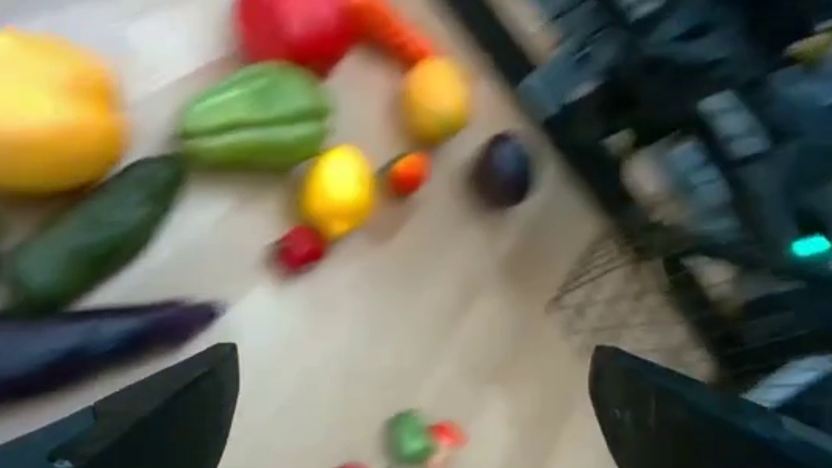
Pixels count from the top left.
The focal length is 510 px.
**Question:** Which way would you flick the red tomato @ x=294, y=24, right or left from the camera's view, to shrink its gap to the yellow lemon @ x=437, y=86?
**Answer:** Right.

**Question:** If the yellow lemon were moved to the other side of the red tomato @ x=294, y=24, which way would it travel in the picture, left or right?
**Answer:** Left.

